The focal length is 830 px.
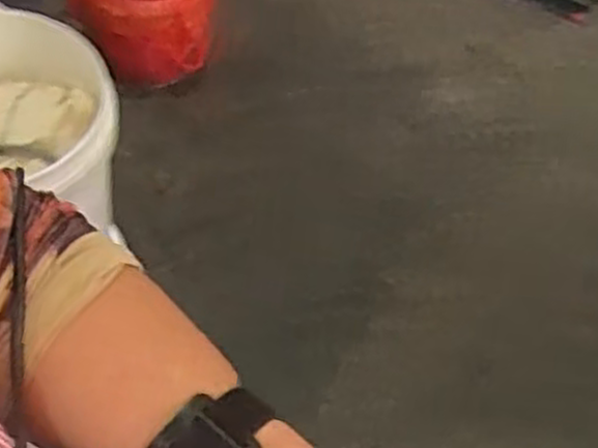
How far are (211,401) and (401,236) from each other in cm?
138.9

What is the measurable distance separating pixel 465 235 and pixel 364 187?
0.229 metres

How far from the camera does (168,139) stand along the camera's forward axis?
1.713m

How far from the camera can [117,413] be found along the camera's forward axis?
0.337 meters

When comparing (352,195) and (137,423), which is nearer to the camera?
(137,423)

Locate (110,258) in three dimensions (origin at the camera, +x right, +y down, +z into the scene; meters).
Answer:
(-0.083, 0.015, 0.361)

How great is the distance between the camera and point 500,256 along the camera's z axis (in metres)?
1.687

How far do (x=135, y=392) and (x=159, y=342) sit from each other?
0.074 feet

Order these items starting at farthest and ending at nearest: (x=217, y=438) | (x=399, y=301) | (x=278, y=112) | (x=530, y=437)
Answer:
(x=278, y=112), (x=399, y=301), (x=530, y=437), (x=217, y=438)

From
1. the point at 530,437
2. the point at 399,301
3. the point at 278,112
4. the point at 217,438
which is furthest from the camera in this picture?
the point at 278,112

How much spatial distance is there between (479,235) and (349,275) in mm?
269

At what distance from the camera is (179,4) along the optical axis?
173.6 centimetres

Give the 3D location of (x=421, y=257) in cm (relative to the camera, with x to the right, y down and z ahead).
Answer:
(24.1, 6.6, 168.1)

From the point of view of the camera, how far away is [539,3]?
2243mm

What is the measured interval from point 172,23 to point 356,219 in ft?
1.852

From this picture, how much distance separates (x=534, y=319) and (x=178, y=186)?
736 mm

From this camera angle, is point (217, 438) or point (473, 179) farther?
point (473, 179)

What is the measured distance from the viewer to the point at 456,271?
5.449 ft

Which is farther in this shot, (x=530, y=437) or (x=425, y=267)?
(x=425, y=267)

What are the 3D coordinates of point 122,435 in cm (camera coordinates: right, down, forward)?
(-7.2, 8.6, 33.5)

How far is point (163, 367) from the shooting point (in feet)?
1.112

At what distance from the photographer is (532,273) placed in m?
1.676

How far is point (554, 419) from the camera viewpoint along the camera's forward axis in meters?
1.515
